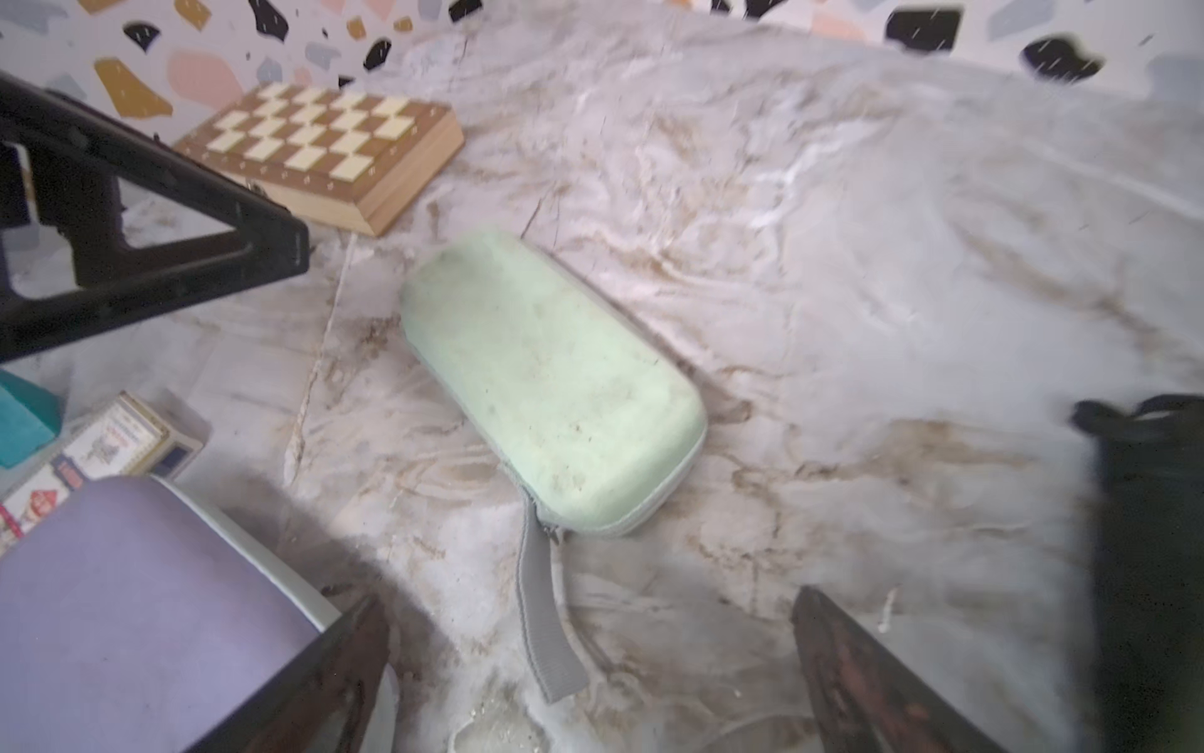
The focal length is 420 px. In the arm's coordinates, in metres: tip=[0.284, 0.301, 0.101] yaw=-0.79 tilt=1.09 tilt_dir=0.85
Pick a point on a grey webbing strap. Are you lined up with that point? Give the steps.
Grey webbing strap: at (562, 678)
Spot straight below the gripper: (623, 650)
Offset right in the image ≈ -0.020 m
Offset up in the image ≈ -0.009 m
Image right, in the arm's axes = (cos(yaw), sin(yaw)) = (cos(-0.79), sin(-0.79)) = (0.704, -0.710)
Image up, in the arm's axes = (-sin(yaw), cos(yaw)) = (0.710, 0.704)
Move = offset right × image right + offset up × image up = -0.020 × (0.704, -0.710) + (-0.009) × (0.710, 0.704) = (-0.020, 0.008) m
New position = tip + move = (0.284, 0.301) + (-0.020, 0.008) = (0.264, 0.309) m
Distance to move = √((-0.020)² + 0.008²) = 0.022 m
Lined up (within 0.02 m)? 0.022 ≥ 0.02, so no
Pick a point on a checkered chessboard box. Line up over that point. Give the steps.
Checkered chessboard box: at (340, 155)
Spot straight below the gripper: (623, 650)
Offset right in the image ≈ -0.206 m
Offset up in the image ≈ 0.304 m
Image right, in the arm's axes = (cos(yaw), sin(yaw)) = (cos(-0.79), sin(-0.79)) = (0.704, -0.710)
Image up, in the arm's axes = (-sin(yaw), cos(yaw)) = (0.710, 0.704)
Move = offset right × image right + offset up × image up = -0.206 × (0.704, -0.710) + 0.304 × (0.710, 0.704) = (0.071, 0.360) m
New position = tip + move = (0.284, 0.301) + (0.071, 0.360) = (0.355, 0.661) m
Distance to move = √(0.071² + 0.360²) = 0.367 m
Lined up before moving (within 0.02 m)? 0.367 ≥ 0.02, so no
